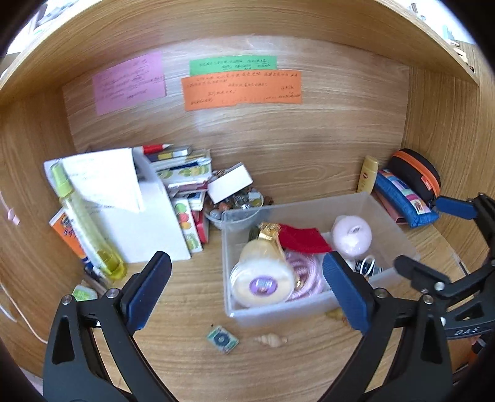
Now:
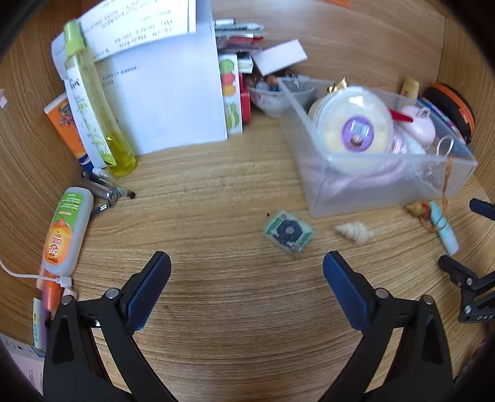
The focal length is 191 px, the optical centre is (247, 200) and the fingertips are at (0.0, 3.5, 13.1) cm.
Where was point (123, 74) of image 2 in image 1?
[105, 208]
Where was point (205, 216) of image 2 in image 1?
[173, 323]
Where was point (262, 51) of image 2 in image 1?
[214, 179]
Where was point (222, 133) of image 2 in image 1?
[186, 255]
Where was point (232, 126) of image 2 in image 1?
[193, 247]
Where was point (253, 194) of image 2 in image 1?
[204, 310]
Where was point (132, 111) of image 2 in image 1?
[117, 232]
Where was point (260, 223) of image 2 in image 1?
[207, 331]
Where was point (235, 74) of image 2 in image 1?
[188, 214]
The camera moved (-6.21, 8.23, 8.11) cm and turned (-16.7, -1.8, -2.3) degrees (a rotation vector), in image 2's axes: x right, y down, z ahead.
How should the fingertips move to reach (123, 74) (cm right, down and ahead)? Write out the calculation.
Same point in image 1: (105, 208)
Lens distortion: too large to triangulate
Depth ≈ 14.8 cm
Right of the camera ≈ -14.3 cm
Down from the camera ≈ -14.6 cm
Offset = (right, down, depth) − fingertips = (-14.3, -14.6, 14.8) − (0.0, 3.5, 13.1) = (-14.3, -18.1, 1.7) cm
If I closed now, would that point be between the fingertips? no
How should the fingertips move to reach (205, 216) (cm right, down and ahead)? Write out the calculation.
Same point in image 1: (173, 323)
Lens distortion: too large to triangulate
Depth ≈ 16.7 cm
Right of the camera = (x − centre x) × depth / focal length = (205 − 247) × 16.7 / 191 = -3.7 cm
Down from the camera = (y − centre y) × depth / focal length = (216 − 200) × 16.7 / 191 = 1.4 cm
Offset = (right, down, depth) − fingertips = (-3.7, 1.4, 16.7) − (0.0, 3.5, 13.1) = (-3.7, -2.1, 3.6) cm
If I closed now, would that point be between the fingertips? no
